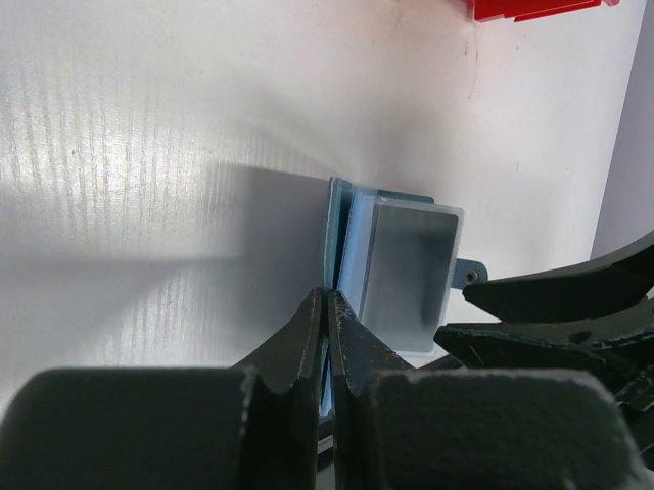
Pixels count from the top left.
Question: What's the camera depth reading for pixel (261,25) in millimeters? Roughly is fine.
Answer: 159 millimeters

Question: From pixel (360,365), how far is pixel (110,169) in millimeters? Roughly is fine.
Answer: 106 millimeters

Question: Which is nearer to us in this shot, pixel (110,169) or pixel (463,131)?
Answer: Pixel (110,169)

